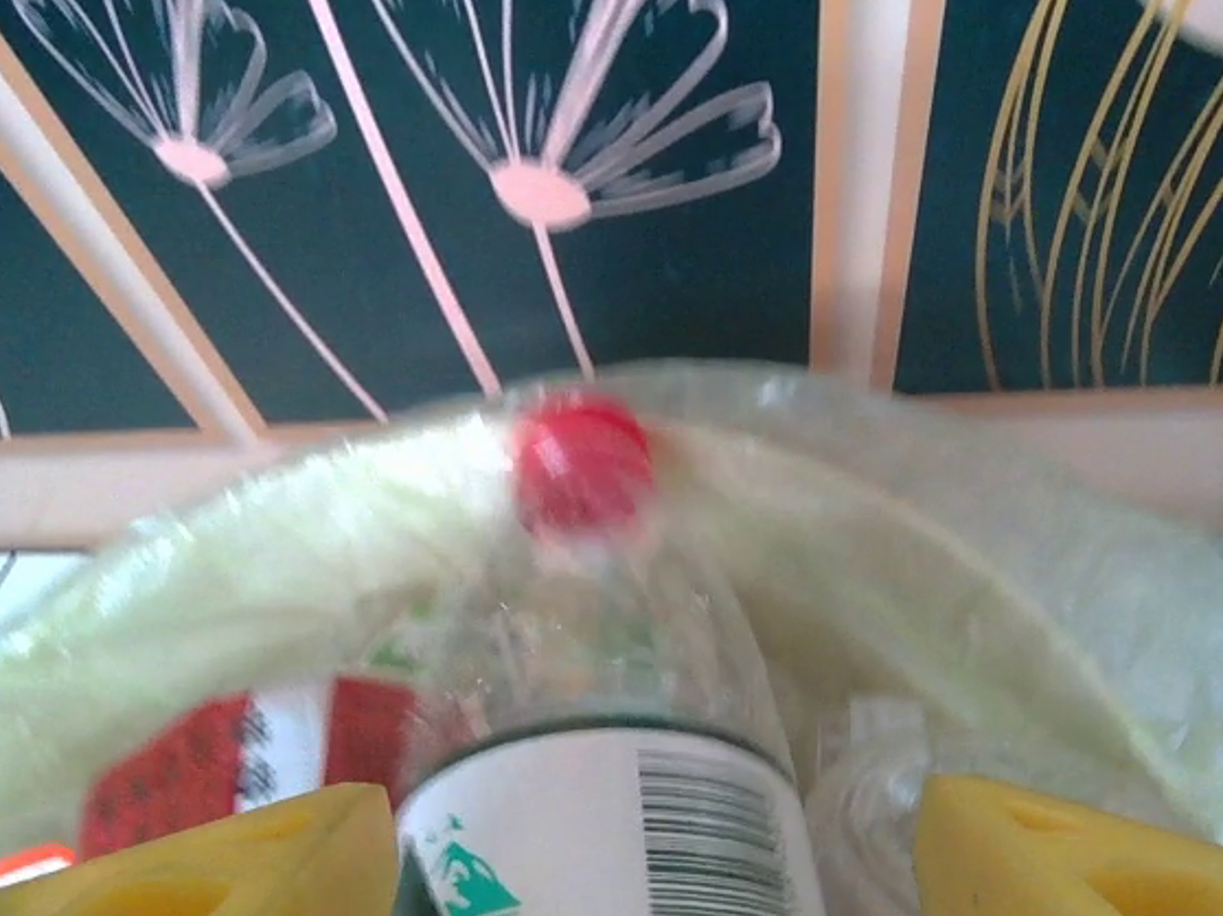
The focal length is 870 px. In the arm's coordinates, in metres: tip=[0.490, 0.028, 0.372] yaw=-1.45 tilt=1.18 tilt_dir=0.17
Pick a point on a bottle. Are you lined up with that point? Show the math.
Bottle: at (608, 868)
Spot straight below the gripper: (680, 910)
Offset right in the picture ≈ -0.010 m
Offset up in the picture ≈ 0.006 m
Picture right, in the arm's axes = (cos(yaw), sin(yaw)) = (cos(-1.45), sin(-1.45)) = (0.121, -0.993)
Picture up, in the arm's axes = (-sin(yaw), cos(yaw)) = (0.993, 0.121)
Move = offset right × picture right + offset up × picture up = -0.010 × (0.121, -0.993) + 0.006 × (0.993, 0.121) = (0.005, 0.011) m
New position = tip + move = (0.490, 0.028) + (0.005, 0.011) = (0.495, 0.039) m
Length of the move = √(0.005² + 0.011²) = 0.012 m
Lined up (within 0.02 m)? 0.012 < 0.02, so yes
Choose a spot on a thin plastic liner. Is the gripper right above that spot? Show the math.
Thin plastic liner: at (901, 553)
Spot straight below the gripper: (680, 910)
Offset right in the picture ≈ 0.048 m
Offset up in the picture ≈ 0.078 m
Picture right, in the arm's axes = (cos(yaw), sin(yaw)) = (cos(-1.45), sin(-1.45)) = (0.121, -0.993)
Picture up, in the arm's axes = (-sin(yaw), cos(yaw)) = (0.993, 0.121)
Move = offset right × picture right + offset up × picture up = 0.048 × (0.121, -0.993) + 0.078 × (0.993, 0.121) = (0.083, -0.038) m
New position = tip + move = (0.490, 0.028) + (0.083, -0.038) = (0.573, -0.010) m
Length of the move = √(0.083² + (-0.038)²) = 0.091 m
Lined up (within 0.02 m)? 0.091 ≥ 0.02, so no
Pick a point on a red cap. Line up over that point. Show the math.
Red cap: at (584, 476)
Spot straight below the gripper: (680, 910)
Offset right in the picture ≈ -0.019 m
Offset up in the picture ≈ 0.098 m
Picture right, in the arm's axes = (cos(yaw), sin(yaw)) = (cos(-1.45), sin(-1.45)) = (0.121, -0.993)
Picture up, in the arm's axes = (-sin(yaw), cos(yaw)) = (0.993, 0.121)
Move = offset right × picture right + offset up × picture up = -0.019 × (0.121, -0.993) + 0.098 × (0.993, 0.121) = (0.095, 0.031) m
New position = tip + move = (0.490, 0.028) + (0.095, 0.031) = (0.585, 0.059) m
Length of the move = √(0.095² + 0.031²) = 0.100 m
Lined up already (within 0.02 m)? 0.100 ≥ 0.02, so no
